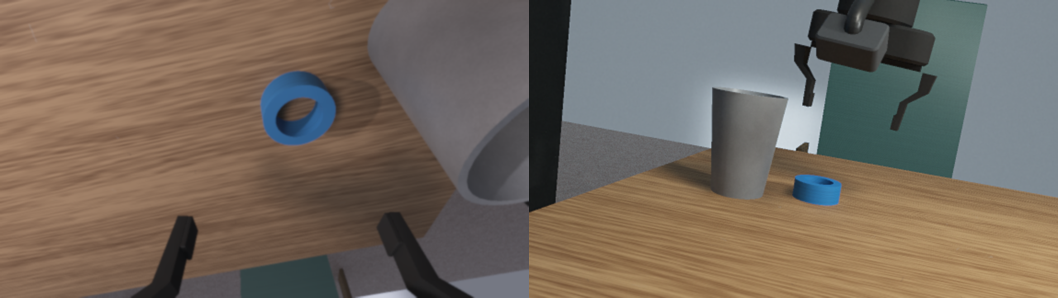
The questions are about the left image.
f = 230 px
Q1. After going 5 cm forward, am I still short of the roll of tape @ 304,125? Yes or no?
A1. yes

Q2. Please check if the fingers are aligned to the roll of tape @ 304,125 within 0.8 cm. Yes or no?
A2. no

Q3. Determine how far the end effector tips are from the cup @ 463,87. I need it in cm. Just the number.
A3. 8.2

